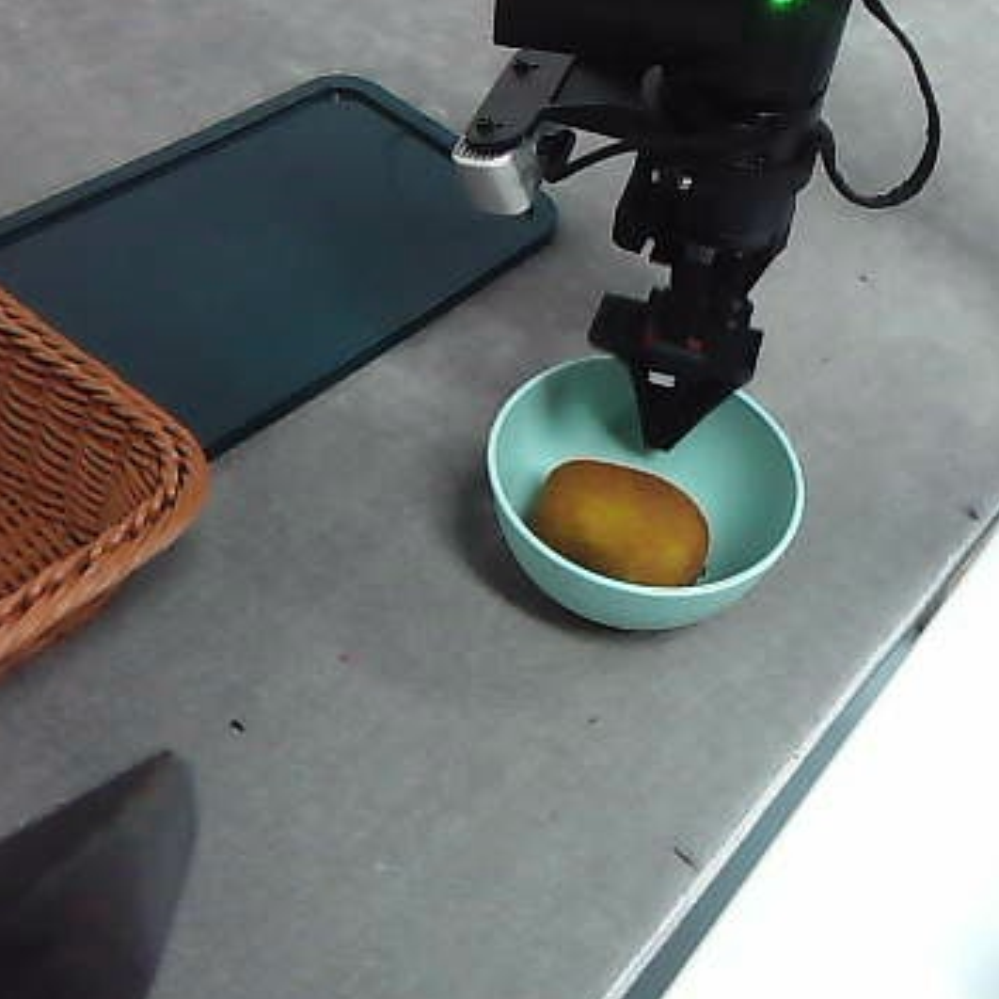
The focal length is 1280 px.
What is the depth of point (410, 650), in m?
0.469
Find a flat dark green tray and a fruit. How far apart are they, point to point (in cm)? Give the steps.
Flat dark green tray: at (272, 249), depth ~ 59.3 cm
Fruit: at (619, 517), depth ~ 47.7 cm
Offset across the image ~ 20.4 cm
Depth offset = 59.3 - 47.7 = 11.6 cm
Straight-line distance = sqrt(offset across the image**2 + depth offset**2) = sqrt(20.4**2 + 11.6**2) = 23.5 cm
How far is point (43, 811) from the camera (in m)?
0.404
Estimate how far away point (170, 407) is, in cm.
51.9
